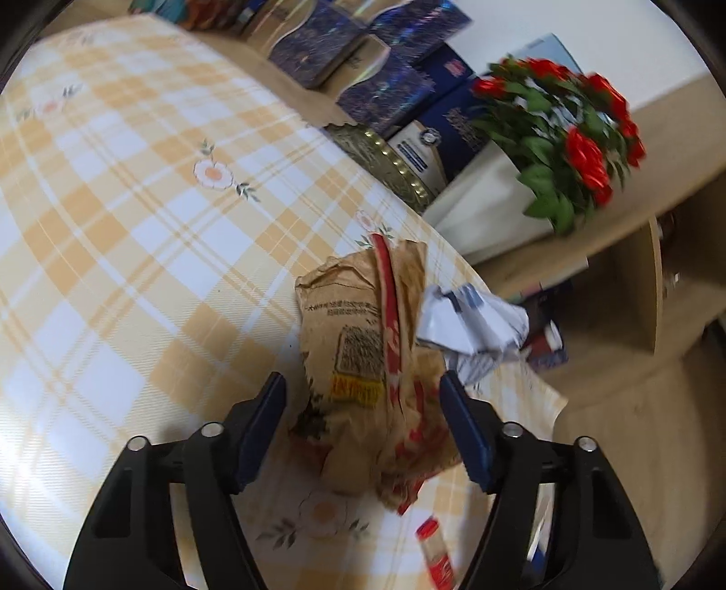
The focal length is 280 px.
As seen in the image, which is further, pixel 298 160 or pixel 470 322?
pixel 298 160

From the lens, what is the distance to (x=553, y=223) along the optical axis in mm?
295

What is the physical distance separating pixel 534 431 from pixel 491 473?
529 mm

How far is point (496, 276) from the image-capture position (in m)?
0.441

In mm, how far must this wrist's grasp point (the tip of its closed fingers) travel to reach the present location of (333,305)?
35

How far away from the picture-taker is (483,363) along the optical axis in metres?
0.180

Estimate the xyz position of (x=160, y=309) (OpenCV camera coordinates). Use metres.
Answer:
(-0.093, 0.004, 0.106)

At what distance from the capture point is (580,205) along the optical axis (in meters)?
0.286

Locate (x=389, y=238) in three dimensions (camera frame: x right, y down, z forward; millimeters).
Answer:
(30, -67, 288)

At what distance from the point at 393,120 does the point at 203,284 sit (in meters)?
0.507

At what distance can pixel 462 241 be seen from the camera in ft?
1.341

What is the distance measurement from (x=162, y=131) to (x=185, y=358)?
0.161m

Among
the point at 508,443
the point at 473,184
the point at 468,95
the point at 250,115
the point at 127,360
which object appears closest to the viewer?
the point at 508,443

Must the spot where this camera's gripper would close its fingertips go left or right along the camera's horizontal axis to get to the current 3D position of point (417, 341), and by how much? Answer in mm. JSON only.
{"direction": "right", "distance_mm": 30}

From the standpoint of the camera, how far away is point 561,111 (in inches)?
8.46

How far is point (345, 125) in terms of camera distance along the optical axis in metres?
0.416

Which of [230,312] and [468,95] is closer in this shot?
[230,312]

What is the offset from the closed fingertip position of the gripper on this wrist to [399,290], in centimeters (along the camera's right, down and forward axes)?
(1.8, -4.0, 0.0)

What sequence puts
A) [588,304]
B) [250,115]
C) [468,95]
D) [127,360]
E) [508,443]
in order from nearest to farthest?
[508,443] → [127,360] → [250,115] → [468,95] → [588,304]

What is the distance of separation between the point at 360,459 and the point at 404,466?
27 millimetres

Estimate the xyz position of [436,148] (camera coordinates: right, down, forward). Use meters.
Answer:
(0.162, -0.331, 0.524)

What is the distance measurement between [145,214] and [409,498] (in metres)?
0.229

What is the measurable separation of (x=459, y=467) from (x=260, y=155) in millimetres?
324

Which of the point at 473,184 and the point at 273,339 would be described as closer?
the point at 273,339

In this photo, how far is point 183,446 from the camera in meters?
0.062

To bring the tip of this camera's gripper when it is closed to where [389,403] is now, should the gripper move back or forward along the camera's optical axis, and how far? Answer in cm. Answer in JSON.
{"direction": "back", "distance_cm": 2.2}

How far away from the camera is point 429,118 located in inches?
18.89
